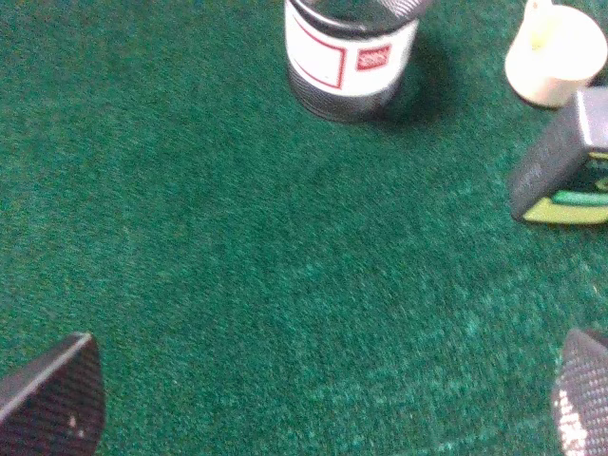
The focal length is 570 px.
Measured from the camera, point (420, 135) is 39.2 cm away.
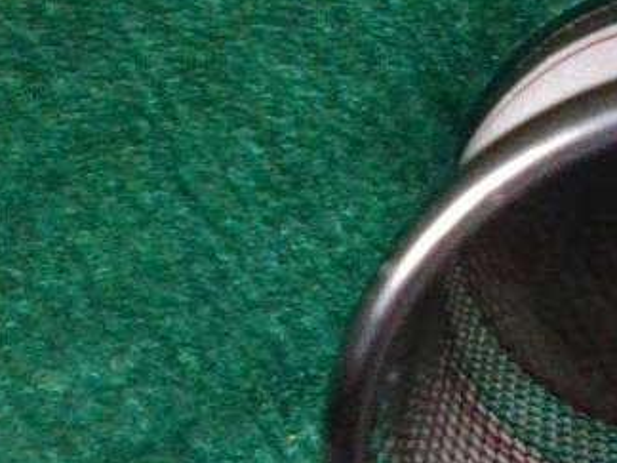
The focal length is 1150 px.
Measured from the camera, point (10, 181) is 21.9 cm away.
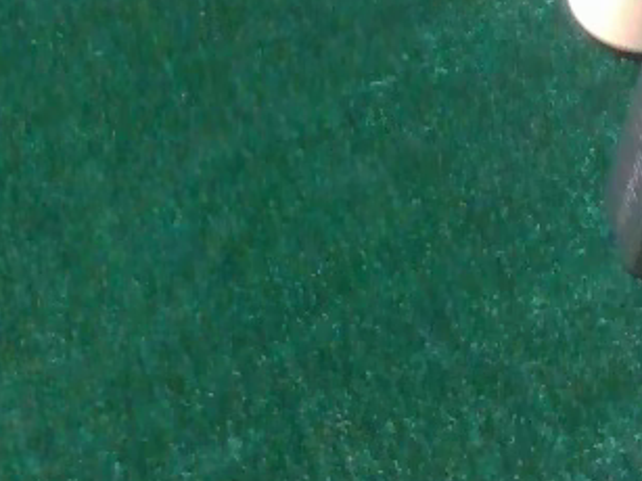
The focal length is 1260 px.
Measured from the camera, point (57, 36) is 45.5 cm away.
